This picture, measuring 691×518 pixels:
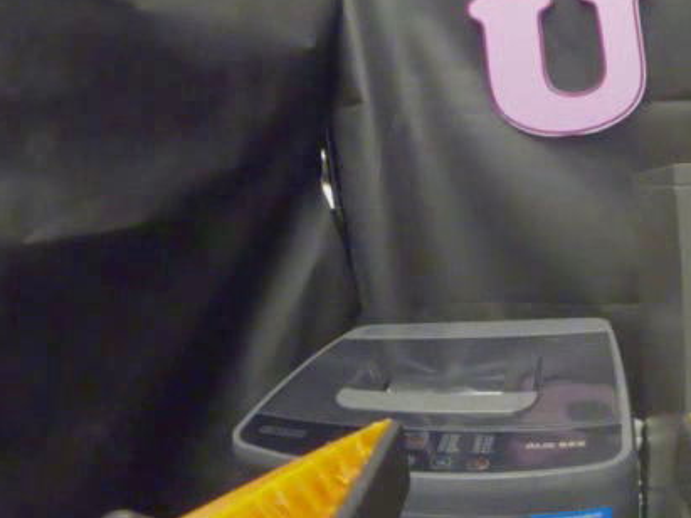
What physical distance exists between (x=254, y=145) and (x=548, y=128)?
25.2 cm

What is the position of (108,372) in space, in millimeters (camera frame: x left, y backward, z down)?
(186, -383, 98)

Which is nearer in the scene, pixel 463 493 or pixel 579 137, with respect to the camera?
pixel 463 493

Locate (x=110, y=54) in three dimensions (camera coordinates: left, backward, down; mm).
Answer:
(193, -367, -161)

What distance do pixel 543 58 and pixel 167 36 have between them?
12.45 inches

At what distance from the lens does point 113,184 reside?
381mm

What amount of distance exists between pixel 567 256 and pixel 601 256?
1.12 inches

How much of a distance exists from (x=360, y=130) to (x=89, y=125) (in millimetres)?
238

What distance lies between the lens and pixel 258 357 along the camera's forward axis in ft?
1.59

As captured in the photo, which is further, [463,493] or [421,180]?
[421,180]

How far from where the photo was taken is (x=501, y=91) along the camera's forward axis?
428 mm

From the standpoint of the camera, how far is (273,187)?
48.1 centimetres

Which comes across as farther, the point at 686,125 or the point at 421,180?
the point at 421,180

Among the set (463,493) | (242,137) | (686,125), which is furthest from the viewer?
(242,137)

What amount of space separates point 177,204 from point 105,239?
0.236 ft

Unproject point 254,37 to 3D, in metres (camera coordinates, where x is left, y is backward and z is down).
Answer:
(0.094, -0.451, -0.215)

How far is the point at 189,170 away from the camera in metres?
0.43

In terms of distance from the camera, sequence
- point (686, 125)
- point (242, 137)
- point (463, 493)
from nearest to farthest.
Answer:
point (463, 493)
point (686, 125)
point (242, 137)

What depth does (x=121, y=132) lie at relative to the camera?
38.2cm

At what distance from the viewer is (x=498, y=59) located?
0.42m

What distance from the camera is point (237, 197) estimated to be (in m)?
0.46

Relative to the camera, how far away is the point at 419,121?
1.521 ft

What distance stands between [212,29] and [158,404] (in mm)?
344
